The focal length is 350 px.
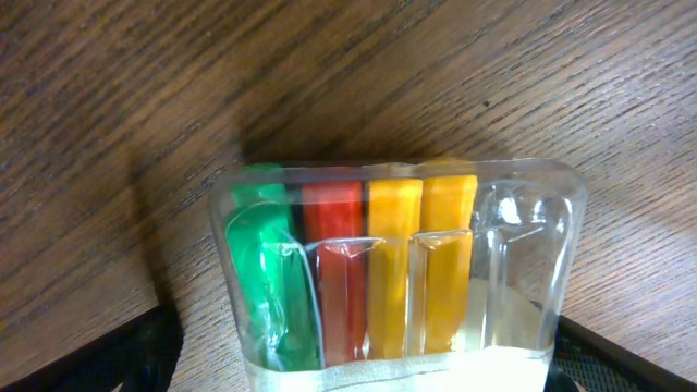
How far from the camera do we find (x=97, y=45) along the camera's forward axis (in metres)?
0.070

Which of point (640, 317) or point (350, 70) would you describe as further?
point (640, 317)

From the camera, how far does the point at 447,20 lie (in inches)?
2.80

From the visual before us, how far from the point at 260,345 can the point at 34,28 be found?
77 mm

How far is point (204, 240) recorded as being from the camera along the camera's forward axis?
8.9 centimetres

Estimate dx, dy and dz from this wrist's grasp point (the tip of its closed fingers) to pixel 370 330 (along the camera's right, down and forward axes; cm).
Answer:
(0.5, -0.6, -2.3)

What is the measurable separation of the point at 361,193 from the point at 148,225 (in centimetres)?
5.6

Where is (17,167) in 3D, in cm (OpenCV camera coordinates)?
(-7.5, -0.7, 7.9)

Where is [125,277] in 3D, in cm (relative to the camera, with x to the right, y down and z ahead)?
(-5.9, 2.1, 9.2)

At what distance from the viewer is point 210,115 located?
7.6 centimetres

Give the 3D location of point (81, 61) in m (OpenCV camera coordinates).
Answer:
(-0.054, -0.027, 0.071)

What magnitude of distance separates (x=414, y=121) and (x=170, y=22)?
0.054m

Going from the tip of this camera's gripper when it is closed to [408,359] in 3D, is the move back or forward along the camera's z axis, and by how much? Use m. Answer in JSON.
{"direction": "back", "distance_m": 0.021}

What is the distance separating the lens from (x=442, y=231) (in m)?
0.071

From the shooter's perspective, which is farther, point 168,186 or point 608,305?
point 608,305

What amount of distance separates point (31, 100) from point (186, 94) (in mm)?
32

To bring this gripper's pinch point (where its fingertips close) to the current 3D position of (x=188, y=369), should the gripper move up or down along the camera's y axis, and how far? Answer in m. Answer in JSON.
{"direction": "down", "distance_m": 0.019}

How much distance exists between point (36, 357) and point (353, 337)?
98mm

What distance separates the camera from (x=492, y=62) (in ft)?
0.246

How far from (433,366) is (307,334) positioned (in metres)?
0.028

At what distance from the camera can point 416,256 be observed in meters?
0.071

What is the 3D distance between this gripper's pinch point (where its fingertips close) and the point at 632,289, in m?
0.084

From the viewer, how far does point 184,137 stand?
0.256 feet

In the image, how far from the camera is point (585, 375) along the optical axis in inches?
2.69
